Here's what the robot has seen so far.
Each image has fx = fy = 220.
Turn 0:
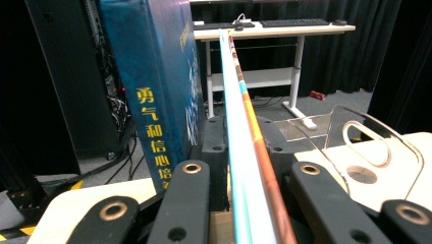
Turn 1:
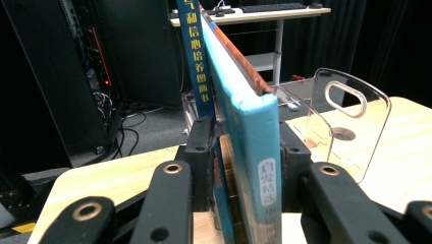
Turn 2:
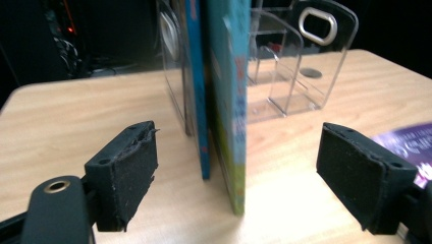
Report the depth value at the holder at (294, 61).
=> Looking through the camera, the holder at (294, 61) is about 30.6 centimetres away.
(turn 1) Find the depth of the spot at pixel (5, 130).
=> From the lens, the spot at pixel (5, 130) is about 98.7 centimetres away.
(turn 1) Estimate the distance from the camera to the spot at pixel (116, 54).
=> From where the picture was taken, the spot at pixel (116, 54) is about 169.0 centimetres away.
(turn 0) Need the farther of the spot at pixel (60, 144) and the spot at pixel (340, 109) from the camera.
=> Checking the spot at pixel (60, 144) against the spot at pixel (340, 109), the farther from the camera turns out to be the spot at pixel (60, 144).
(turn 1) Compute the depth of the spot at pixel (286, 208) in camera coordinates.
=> The range from the camera to the spot at pixel (286, 208) is 8.0 centimetres.
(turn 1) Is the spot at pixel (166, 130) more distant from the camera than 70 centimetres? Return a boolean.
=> true
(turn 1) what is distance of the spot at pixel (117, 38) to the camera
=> The spot at pixel (117, 38) appears at a camera distance of 160.2 centimetres.
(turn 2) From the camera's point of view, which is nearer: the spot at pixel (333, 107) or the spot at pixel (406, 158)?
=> Checking the spot at pixel (333, 107) against the spot at pixel (406, 158), the one with less depth is the spot at pixel (406, 158).
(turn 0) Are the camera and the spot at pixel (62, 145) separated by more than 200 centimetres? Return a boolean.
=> false
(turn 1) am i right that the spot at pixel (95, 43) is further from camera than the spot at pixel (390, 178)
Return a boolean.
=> true
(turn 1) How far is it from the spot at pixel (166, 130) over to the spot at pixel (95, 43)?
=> The distance from the spot at pixel (166, 130) to the spot at pixel (95, 43) is 82.0 centimetres.
